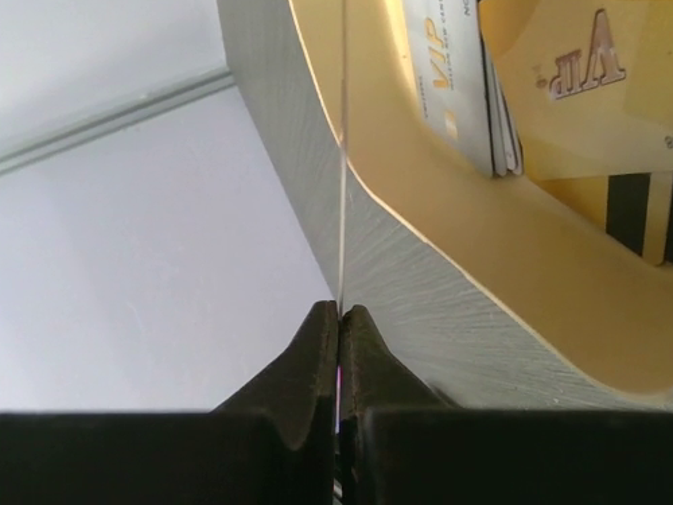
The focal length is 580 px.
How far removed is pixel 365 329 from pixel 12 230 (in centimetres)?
96.0

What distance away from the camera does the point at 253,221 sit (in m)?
0.965

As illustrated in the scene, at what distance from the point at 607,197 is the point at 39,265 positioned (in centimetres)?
94.5

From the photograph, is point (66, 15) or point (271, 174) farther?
point (271, 174)

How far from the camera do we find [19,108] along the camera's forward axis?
0.814 meters

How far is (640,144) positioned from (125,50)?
77.9 centimetres

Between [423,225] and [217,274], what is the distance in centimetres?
79.2

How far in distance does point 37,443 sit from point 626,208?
5.61 inches

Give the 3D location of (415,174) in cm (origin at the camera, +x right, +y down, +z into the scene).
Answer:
(3.0, -3.0, 21.9)

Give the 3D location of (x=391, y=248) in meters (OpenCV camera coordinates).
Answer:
(0.040, -0.003, 0.424)

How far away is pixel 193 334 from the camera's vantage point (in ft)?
3.075

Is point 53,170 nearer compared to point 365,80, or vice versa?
point 365,80

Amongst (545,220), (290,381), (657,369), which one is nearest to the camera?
(290,381)

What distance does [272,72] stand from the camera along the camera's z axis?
0.579m

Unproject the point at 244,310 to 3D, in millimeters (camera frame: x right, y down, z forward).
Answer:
(-148, 93, 949)

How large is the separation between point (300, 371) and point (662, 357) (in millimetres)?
76

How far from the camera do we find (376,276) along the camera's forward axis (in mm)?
518

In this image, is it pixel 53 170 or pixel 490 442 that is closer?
pixel 490 442

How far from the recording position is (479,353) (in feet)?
1.080

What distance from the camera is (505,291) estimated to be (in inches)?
6.10

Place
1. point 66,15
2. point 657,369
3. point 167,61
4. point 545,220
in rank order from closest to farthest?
1. point 657,369
2. point 545,220
3. point 66,15
4. point 167,61

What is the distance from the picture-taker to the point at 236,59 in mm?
792

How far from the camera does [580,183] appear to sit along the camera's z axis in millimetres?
155
